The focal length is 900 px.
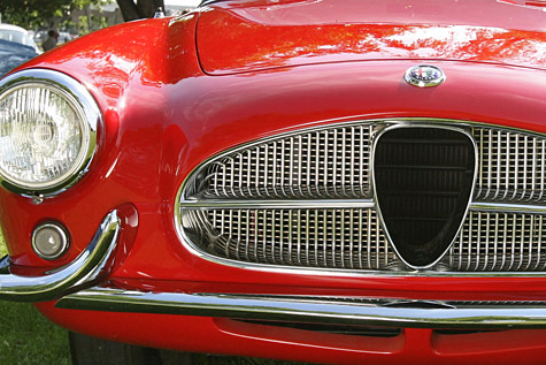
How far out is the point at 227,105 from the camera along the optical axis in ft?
7.16

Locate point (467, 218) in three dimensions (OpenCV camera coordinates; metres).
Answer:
(0.46, 0.09, 2.12)

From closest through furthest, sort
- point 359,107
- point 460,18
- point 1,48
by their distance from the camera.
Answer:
point 359,107, point 460,18, point 1,48

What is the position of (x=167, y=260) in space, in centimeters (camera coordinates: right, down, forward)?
(-24, 18, 217)

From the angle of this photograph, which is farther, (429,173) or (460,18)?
(460,18)

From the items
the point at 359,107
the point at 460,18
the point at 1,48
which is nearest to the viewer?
the point at 359,107

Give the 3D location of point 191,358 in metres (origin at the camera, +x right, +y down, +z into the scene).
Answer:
(-0.24, 0.52, 2.78)

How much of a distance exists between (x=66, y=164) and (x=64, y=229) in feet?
0.52

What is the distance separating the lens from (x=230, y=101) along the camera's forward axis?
7.17 feet

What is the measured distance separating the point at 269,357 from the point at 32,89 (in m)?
0.87

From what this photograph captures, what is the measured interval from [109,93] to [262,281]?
608 millimetres

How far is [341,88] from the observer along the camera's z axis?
6.97 ft

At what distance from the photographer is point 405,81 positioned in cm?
211

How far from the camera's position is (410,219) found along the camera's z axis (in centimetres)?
219

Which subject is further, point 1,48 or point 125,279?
point 1,48

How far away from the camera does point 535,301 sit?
6.67 ft

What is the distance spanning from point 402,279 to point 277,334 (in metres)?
0.34

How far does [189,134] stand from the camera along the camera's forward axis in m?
2.18

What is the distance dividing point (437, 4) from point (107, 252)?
1.37m

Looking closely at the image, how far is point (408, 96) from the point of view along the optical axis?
2076mm

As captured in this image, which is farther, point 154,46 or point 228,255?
point 154,46

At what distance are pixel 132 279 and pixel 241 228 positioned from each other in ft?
0.91

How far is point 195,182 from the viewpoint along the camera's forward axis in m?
2.20
